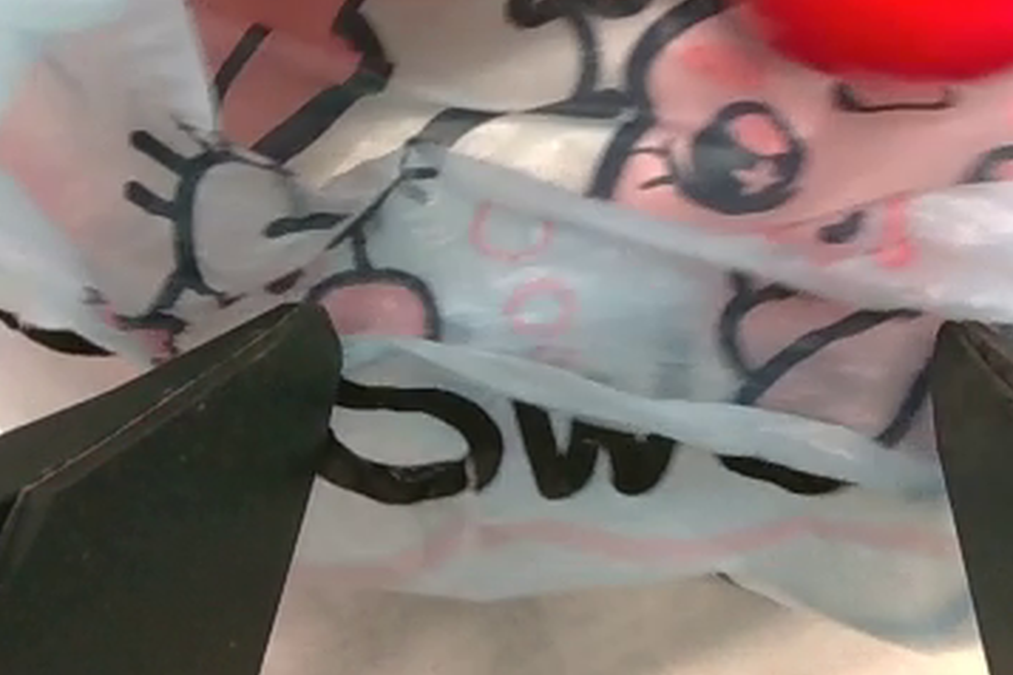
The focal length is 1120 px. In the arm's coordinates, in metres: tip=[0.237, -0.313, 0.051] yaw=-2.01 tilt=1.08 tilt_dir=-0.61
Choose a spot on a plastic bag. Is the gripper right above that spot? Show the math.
Plastic bag: pixel (637, 268)
Spot straight below the gripper: (610, 343)
Offset right in the picture ~ 0.004 m
Offset up in the picture ~ 0.011 m
Picture right, in the arm's axes = (cos(yaw), sin(yaw)) = (cos(-2.01), sin(-2.01)) = (-0.425, -0.905)
Picture up, in the arm's axes = (-sin(yaw), cos(yaw)) = (0.905, -0.425)
Move = offset right * picture right + offset up * picture up = 0.004 * (-0.425, -0.905) + 0.011 * (0.905, -0.425) = (0.008, -0.008) m
Target = tip + move = (0.237, -0.313) + (0.008, -0.008) = (0.245, -0.321) m
Length of the move = sqrt(0.008**2 + (-0.008)**2) = 0.011 m
Lined up (within 0.02 m)? 0.011 < 0.02, so yes
